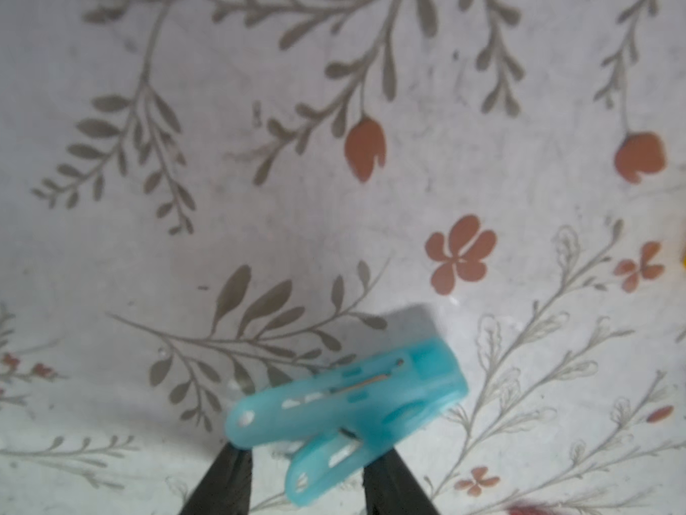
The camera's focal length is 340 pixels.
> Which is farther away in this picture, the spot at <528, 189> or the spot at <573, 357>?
The spot at <573, 357>
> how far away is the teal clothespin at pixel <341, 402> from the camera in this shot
84 millimetres
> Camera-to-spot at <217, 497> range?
67 millimetres
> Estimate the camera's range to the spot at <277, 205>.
68 millimetres
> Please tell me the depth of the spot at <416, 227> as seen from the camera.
74 millimetres
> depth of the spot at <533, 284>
85 millimetres
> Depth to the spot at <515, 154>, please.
71 millimetres
